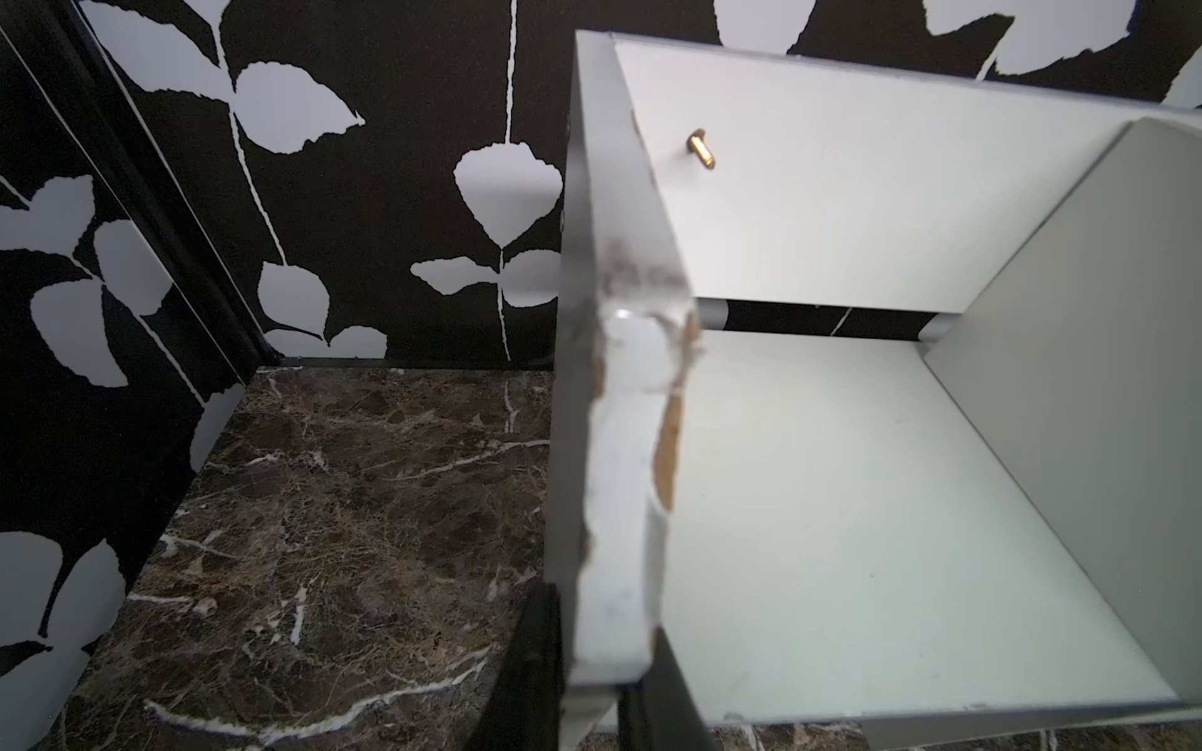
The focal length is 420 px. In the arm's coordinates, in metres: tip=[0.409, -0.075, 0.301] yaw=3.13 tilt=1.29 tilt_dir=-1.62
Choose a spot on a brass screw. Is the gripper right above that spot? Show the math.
Brass screw: at (695, 142)
Where the gripper would land: (591, 602)
Error right in the image: about 0.027 m
Error up in the image: about 0.111 m
Image right, in the arm's axes = (cos(yaw), sin(yaw)) = (cos(3.13), sin(3.13)) = (-1.000, 0.012)
Image up, in the arm's axes = (-sin(yaw), cos(yaw)) = (-0.012, -1.000)
Move = error right * image right + error up * image up = 0.027 * (-1.000, 0.012) + 0.111 * (-0.012, -1.000) = (-0.028, -0.111) m
New position = tip + move = (0.409, -0.075) + (-0.028, -0.111) = (0.381, -0.186) m
Distance to move = sqrt((-0.028)^2 + (-0.111)^2) = 0.114 m
Lined up (within 0.02 m)? 0.114 >= 0.02, so no
